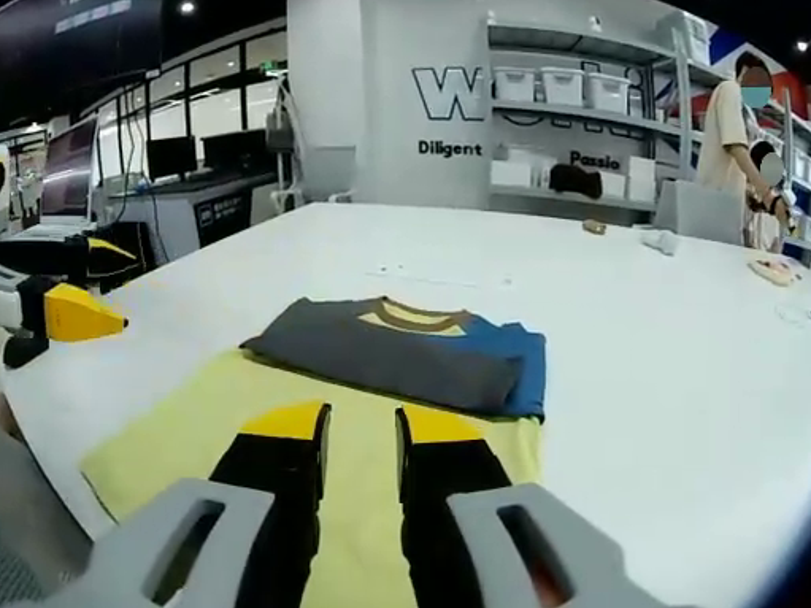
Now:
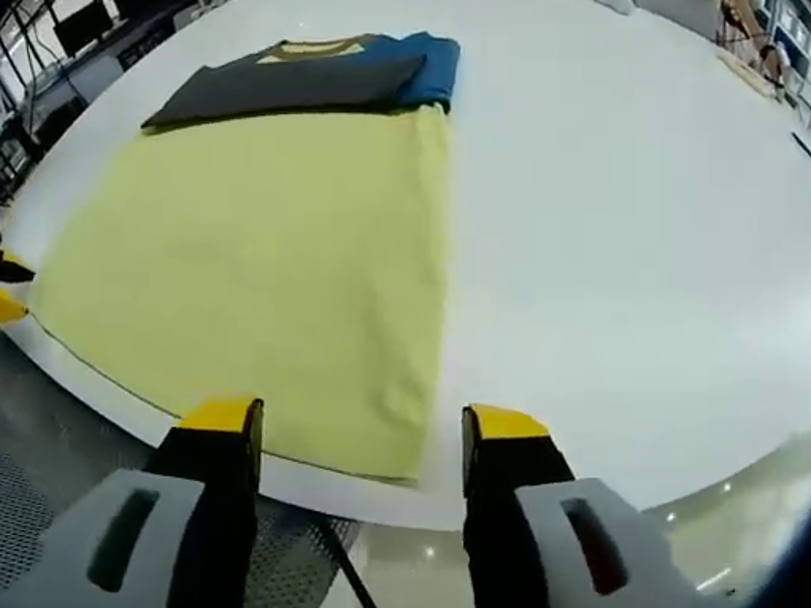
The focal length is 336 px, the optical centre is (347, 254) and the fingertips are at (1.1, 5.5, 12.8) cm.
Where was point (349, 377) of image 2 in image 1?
out of view
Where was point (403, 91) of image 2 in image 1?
[507, 403]
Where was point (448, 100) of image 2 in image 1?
[542, 411]
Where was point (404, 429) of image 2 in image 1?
out of view
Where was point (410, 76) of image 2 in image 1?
[512, 387]
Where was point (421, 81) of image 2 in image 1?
[521, 393]
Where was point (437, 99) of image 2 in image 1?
[535, 413]
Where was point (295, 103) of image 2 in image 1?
[405, 392]
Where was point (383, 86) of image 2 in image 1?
[489, 395]
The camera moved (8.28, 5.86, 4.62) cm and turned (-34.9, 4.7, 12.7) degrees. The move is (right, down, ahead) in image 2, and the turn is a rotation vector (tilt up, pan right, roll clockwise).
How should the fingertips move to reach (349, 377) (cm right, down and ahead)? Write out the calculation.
Same point in image 1: out of view, so can't triangulate
Estimated depth ≈ 14.3 cm
Right of the camera ≈ 0.1 cm
Down from the camera ≈ 5.5 cm
Offset = (right, down, depth) − fingertips = (0.1, 5.5, 14.3) − (1.1, 5.5, 12.8) = (-1.0, 0.0, 1.5) cm
Between the fingers? no
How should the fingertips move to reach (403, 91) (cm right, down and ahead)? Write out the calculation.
Same point in image 1: (507, 403)
Lens distortion: too large to triangulate
Estimated depth ≈ 24.4 cm
Right of the camera ≈ 4.5 cm
Down from the camera ≈ -13.1 cm
Offset = (right, down, depth) − fingertips = (4.5, -13.1, 24.4) − (1.1, 5.5, 12.8) = (3.4, -18.6, 11.6) cm
Between the fingers? no
